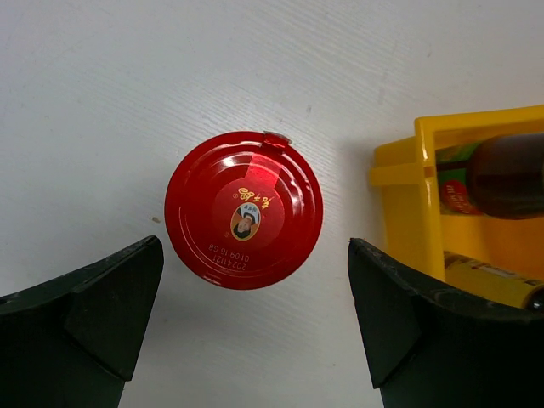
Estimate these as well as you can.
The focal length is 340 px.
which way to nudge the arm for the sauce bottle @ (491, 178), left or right right
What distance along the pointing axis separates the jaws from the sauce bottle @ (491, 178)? 5.2 centimetres
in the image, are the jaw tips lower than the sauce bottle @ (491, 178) yes
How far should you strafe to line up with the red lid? 0.3 centimetres left
